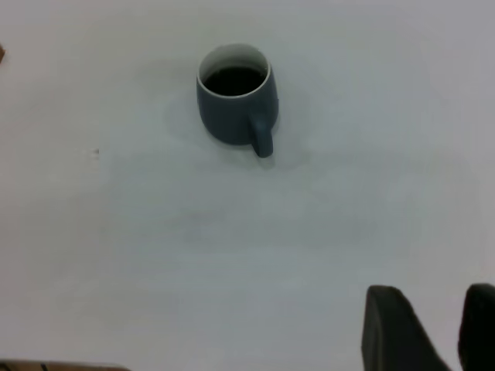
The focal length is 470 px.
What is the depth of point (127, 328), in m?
0.471
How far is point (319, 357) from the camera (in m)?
0.447
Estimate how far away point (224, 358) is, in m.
0.451
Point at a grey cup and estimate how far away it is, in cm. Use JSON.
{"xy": [232, 108], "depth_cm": 50.2}
